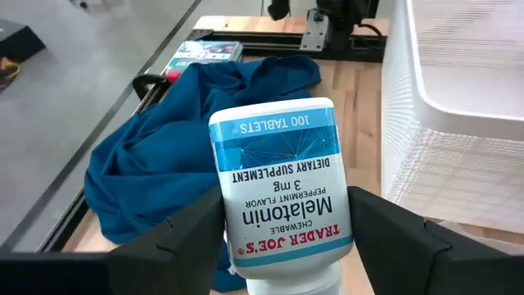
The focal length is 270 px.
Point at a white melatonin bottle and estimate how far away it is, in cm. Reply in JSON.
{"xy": [279, 163], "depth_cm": 9.4}
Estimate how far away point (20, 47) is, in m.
2.428
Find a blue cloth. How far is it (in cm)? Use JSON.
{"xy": [151, 171], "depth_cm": 33.5}
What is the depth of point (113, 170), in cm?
34.3
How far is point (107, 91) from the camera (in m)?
2.069
